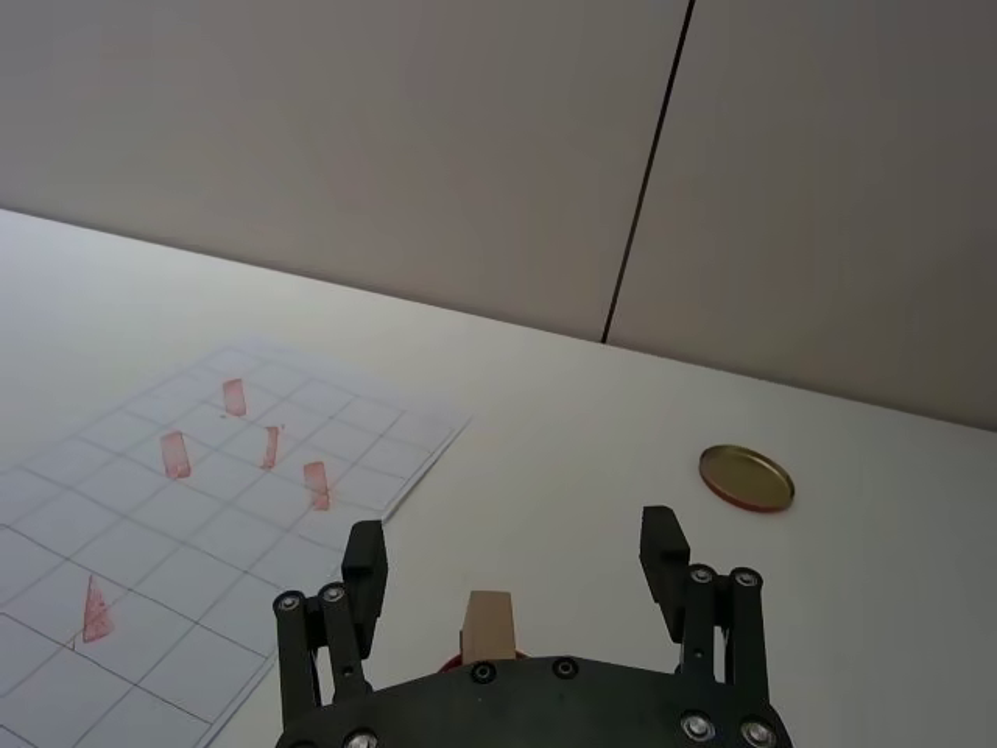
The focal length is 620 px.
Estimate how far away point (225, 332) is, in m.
0.473
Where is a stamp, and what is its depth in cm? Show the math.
Pixel: (489, 628)
Endpoints: (463, 626), (513, 626)
Size in pixels = 513 - 463 = 50 px
Physical size ≈ 2.1 cm
Distance from the camera = focal length * physical size / size in pixels = 620 * 2.1 / 50 = 26.0 cm
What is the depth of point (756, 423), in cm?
46.4
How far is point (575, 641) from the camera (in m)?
0.297
